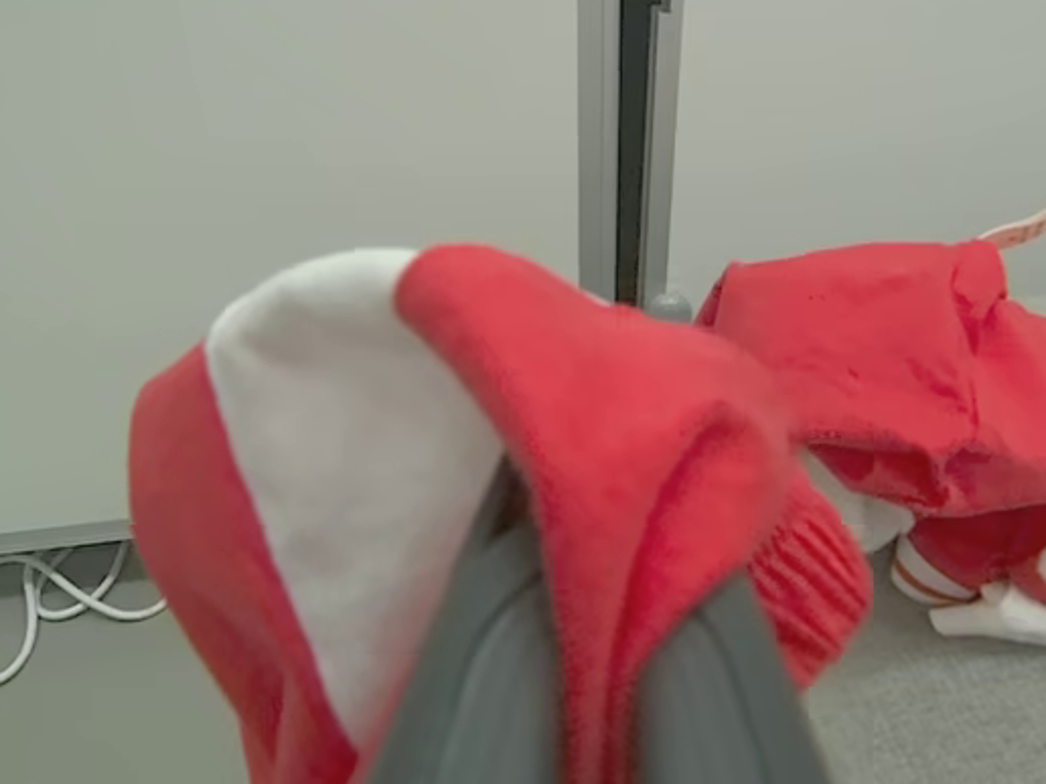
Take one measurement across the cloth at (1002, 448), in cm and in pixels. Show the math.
Real size ≈ 12.1 cm
Endpoints: (969, 241), (1034, 643)
Apparent size = √((1034 - 969)² + (643 - 241)²) = 407 px
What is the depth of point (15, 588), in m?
0.851
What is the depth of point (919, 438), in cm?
25.0
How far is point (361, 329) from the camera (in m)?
0.101
